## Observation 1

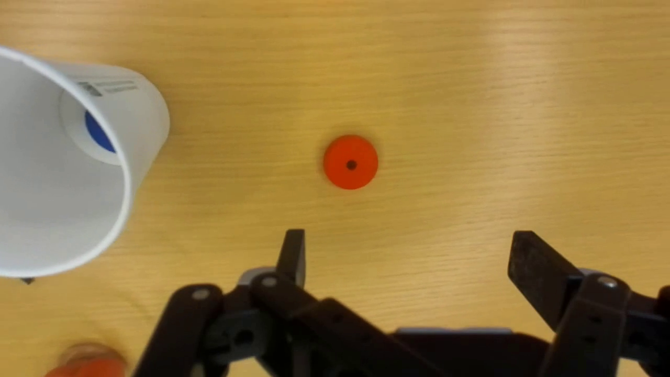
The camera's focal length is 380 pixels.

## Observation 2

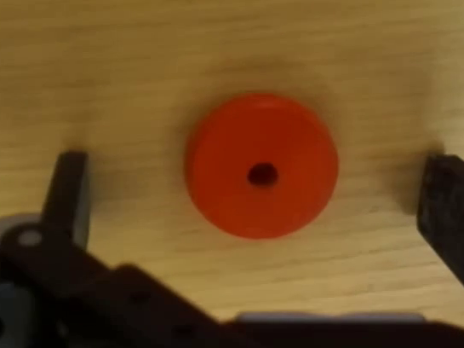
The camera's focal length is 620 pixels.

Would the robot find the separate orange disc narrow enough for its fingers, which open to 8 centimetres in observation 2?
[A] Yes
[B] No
A
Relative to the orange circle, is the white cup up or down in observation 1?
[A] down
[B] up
B
